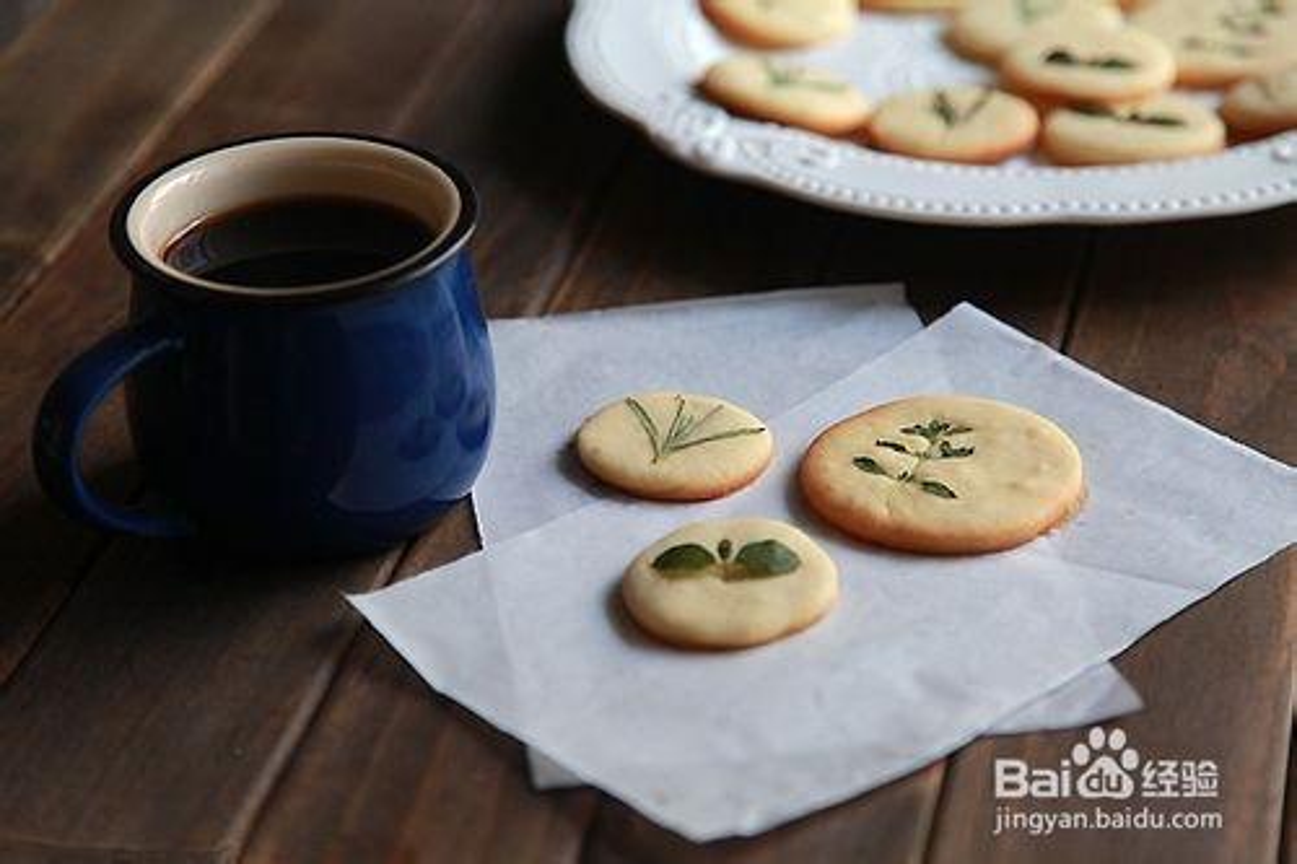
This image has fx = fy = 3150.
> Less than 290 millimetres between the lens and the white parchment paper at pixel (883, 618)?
No
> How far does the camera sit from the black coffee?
738 millimetres
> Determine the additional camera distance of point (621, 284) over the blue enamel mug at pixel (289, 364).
149 millimetres
